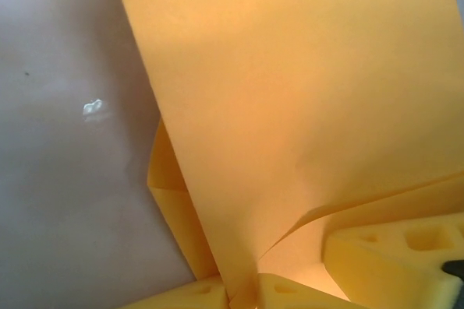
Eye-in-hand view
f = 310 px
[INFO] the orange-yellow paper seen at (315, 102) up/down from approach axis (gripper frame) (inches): up 2.1
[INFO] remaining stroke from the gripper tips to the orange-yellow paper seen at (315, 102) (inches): 0.7
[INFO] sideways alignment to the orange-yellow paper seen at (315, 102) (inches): right 0.8
